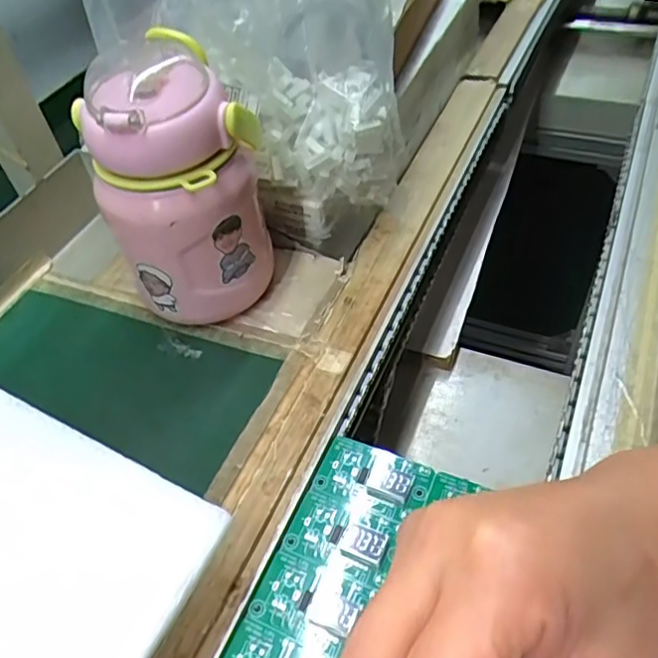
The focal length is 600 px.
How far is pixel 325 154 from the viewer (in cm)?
43.1

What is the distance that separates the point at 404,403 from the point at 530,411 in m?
0.100

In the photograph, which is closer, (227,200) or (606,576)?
(606,576)

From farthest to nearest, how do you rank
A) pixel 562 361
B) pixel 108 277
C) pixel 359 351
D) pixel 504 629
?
pixel 562 361
pixel 108 277
pixel 359 351
pixel 504 629

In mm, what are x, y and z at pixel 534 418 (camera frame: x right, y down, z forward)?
(163, 71, 472)

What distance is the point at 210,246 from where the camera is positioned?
1.207ft

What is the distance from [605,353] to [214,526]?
9.97 inches

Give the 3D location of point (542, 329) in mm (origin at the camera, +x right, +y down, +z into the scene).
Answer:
(500, 1, 1398)

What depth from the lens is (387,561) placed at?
306 mm

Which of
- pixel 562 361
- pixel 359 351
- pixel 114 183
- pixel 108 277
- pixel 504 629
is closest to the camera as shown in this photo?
pixel 504 629

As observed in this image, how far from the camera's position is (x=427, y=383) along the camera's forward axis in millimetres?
507

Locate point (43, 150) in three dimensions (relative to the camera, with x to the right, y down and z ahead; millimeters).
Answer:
(-262, -164, 546)

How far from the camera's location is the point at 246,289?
40.9 centimetres

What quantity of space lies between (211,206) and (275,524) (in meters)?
0.185

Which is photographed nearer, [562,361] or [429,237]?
[429,237]

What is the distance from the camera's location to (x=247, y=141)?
1.252 feet

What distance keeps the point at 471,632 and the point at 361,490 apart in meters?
0.195

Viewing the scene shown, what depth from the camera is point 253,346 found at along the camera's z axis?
40.2 cm

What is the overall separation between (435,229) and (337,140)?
4.14 inches

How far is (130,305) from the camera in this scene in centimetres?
44.2

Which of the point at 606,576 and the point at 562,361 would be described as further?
the point at 562,361

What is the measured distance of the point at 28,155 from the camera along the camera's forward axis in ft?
1.810

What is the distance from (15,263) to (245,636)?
13.53 inches
